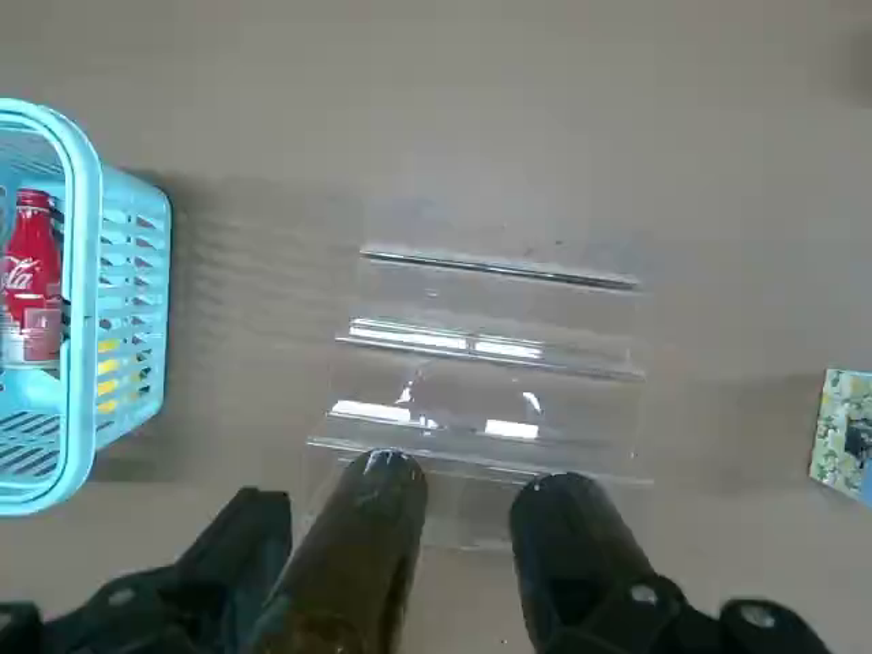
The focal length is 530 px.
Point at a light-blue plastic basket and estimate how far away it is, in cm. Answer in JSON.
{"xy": [91, 418], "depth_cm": 41.9}
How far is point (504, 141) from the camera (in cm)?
54.4
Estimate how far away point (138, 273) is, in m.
0.507
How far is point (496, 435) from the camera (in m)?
0.576
